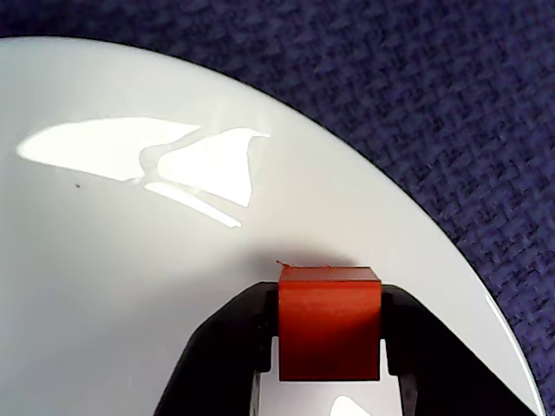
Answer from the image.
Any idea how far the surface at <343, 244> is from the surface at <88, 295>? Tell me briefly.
7.0 centimetres

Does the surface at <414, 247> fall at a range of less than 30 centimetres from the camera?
Yes

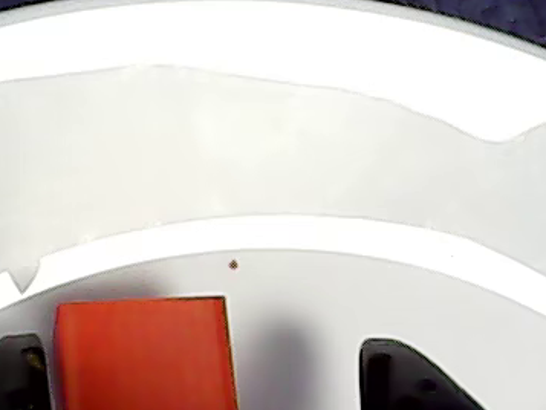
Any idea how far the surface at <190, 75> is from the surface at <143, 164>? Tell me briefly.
1.4 centimetres

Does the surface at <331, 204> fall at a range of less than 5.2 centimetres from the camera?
No

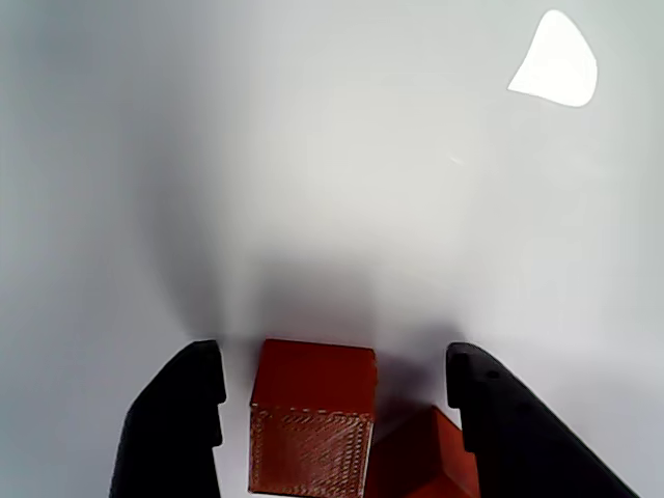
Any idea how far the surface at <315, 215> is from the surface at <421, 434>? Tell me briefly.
4.8 centimetres

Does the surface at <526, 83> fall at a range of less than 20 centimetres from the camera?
Yes

